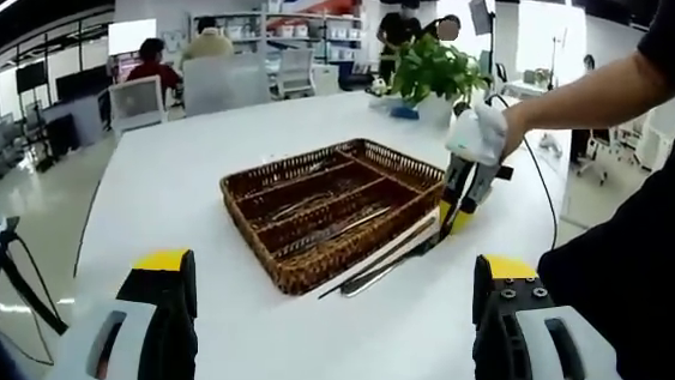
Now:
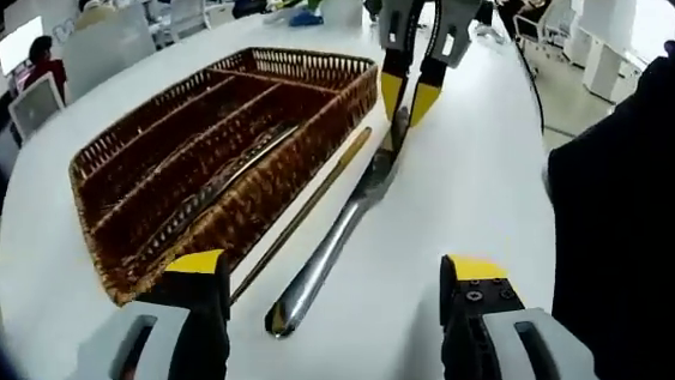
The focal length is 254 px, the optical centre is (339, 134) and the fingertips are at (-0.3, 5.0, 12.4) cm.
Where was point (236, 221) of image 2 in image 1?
[346, 251]
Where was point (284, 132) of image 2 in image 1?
[381, 208]
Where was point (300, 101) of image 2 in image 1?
[394, 190]
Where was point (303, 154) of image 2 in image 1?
[393, 225]
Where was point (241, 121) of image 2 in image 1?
[358, 196]
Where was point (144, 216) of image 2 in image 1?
[284, 232]
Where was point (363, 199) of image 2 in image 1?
[419, 253]
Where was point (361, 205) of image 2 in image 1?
[417, 258]
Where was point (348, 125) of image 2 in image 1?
[421, 213]
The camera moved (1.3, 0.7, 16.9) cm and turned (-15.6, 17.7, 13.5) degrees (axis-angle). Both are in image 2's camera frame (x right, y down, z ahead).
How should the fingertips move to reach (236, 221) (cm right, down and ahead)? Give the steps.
Match in image 1: (346, 251)
Lens distortion: too large to triangulate
Depth ~ 15.1 cm
Right of the camera ~ -6.7 cm
Down from the camera ~ 5.7 cm
Offset = (right, down, depth) - fingertips = (-6.7, 5.7, 15.1) - (-0.3, 5.0, 12.4) = (-6.4, 0.7, 2.7) cm
Between the fingers? no
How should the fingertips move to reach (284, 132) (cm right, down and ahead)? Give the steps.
Match in image 1: (381, 208)
Lens distortion: too large to triangulate
Depth ~ 27.6 cm
Right of the camera = (x - centre x) * depth / focal length = (284 - 339) * 27.6 / 254 = -6.0 cm
Down from the camera = (y - centre y) * depth / focal length = (132 - 134) * 27.6 / 254 = -0.2 cm
Offset = (right, down, depth) - fingertips = (-6.0, -0.2, 27.6) - (-0.3, 5.0, 12.4) = (-5.7, -5.2, 15.2) cm
Between the fingers? no
